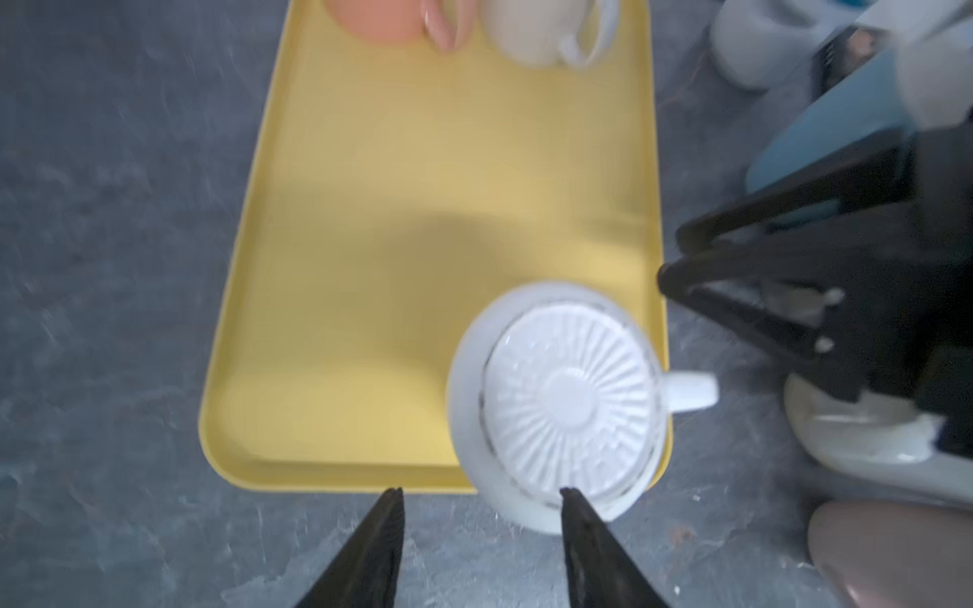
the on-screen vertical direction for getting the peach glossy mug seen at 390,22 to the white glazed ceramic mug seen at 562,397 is down
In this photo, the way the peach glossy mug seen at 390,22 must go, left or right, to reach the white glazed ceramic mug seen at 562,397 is right.
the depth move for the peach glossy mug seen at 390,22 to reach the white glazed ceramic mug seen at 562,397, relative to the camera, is closer
